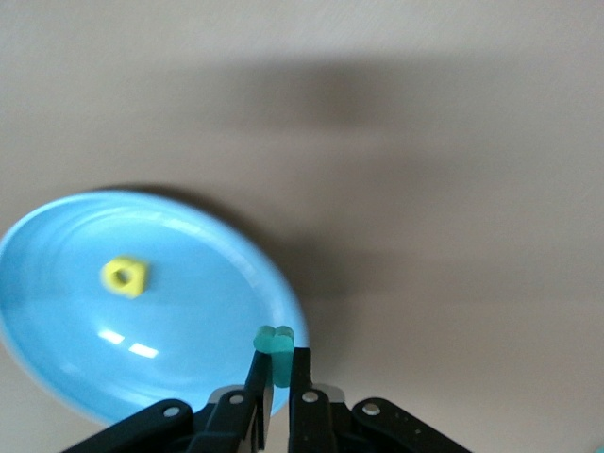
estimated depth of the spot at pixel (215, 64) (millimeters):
178
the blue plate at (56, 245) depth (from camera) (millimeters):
221
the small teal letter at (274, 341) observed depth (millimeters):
147
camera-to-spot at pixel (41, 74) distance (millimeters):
185
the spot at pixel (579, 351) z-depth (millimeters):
240
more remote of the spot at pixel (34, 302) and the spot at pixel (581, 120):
spot at pixel (34, 302)
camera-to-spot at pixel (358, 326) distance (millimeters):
243
